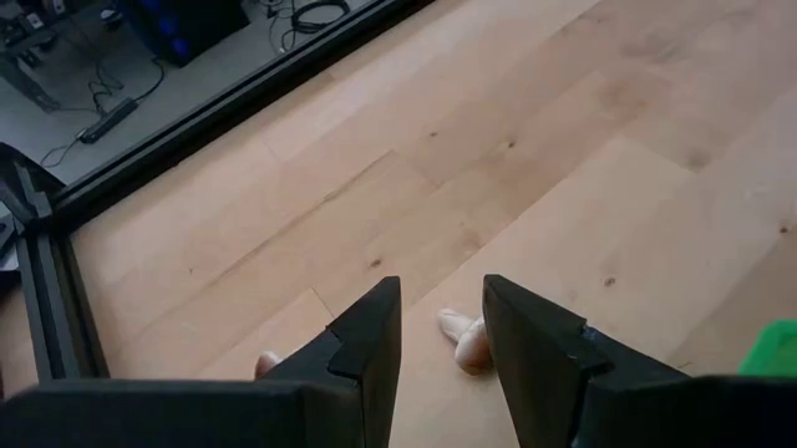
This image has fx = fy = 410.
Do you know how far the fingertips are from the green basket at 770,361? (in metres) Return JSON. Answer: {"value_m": 0.099}
